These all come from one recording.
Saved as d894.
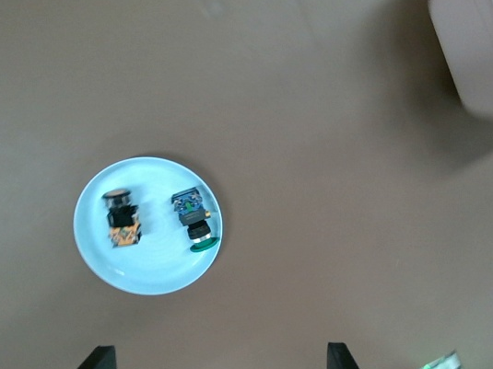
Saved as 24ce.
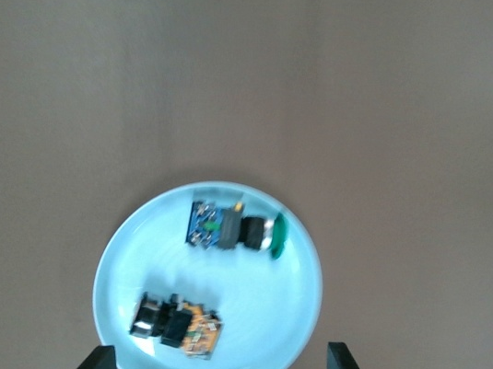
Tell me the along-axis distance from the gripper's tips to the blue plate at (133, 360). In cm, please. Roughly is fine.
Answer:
12
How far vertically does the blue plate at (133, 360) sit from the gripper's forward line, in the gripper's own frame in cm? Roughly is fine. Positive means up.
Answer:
-7
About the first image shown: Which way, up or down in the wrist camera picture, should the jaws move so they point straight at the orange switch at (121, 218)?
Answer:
up
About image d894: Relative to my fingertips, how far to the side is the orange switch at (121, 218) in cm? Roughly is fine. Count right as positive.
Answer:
-14
